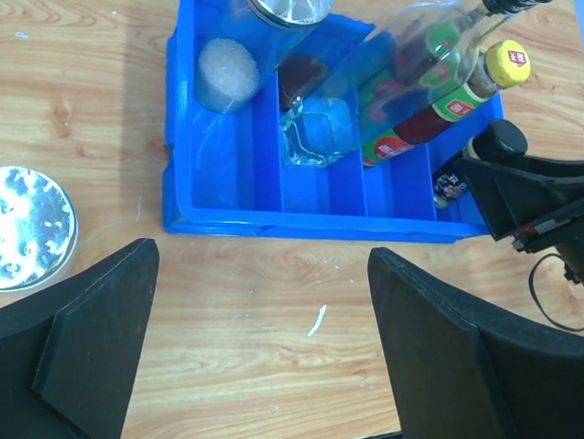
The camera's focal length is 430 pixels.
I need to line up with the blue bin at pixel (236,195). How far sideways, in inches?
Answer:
left: 1.1 inches
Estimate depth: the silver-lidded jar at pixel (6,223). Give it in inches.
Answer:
7.7 inches
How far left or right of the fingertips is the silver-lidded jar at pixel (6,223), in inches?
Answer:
left: 4.6 inches
